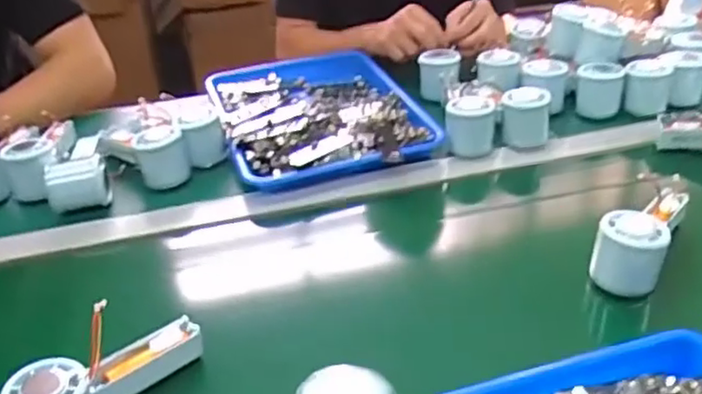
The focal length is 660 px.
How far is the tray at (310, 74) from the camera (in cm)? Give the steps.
Endpoints: (235, 170), (440, 125)
Actual size ~ 28.0 cm
Size in pixels = sqrt((440 - 235)**2 + (170 - 125)**2) = 210 px
Depth = focal length * actual size / size in pixels = 660 * 28.0 / 210 = 88.0 cm
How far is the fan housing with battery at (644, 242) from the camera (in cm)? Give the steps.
Endpoints: (665, 187), (621, 297)
Actual size ~ 11.1 cm
Size in pixels = sqrt((665 - 621)**2 + (297 - 187)**2) = 118 px
Depth = focal length * actual size / size in pixels = 660 * 11.1 / 118 = 62.1 cm
